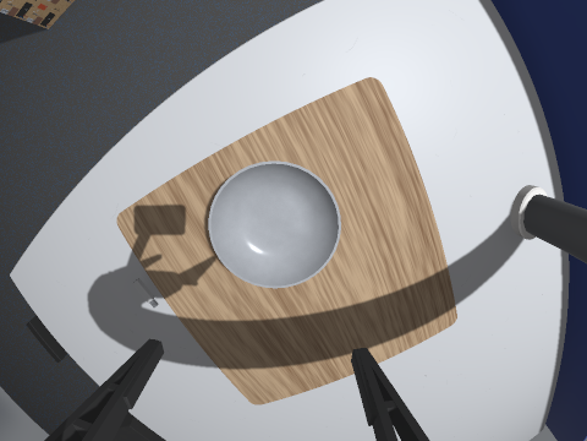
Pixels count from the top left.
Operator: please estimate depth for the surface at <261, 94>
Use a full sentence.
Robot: Relative to the camera, the surface at <261, 94> sits at a depth of 31 cm.
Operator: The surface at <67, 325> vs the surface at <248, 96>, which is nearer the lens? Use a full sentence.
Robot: Between the surface at <67, 325> and the surface at <248, 96>, the one that comes first in depth is the surface at <248, 96>.
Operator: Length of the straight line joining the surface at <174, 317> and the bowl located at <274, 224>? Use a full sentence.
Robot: The distance separating the surface at <174, 317> and the bowl located at <274, 224> is roughly 22 cm.
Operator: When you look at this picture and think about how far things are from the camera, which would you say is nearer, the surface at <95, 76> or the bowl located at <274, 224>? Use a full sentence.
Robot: Out of the surface at <95, 76> and the bowl located at <274, 224>, closest to the camera is the bowl located at <274, 224>.
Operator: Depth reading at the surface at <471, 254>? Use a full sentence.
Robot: The camera is separated from the surface at <471, 254> by 38 cm.
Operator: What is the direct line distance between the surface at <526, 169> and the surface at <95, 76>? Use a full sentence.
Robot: The surface at <526, 169> and the surface at <95, 76> are 165 cm apart.
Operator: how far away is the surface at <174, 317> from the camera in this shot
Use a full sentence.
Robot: In camera coordinates, the surface at <174, 317> has a depth of 39 cm.
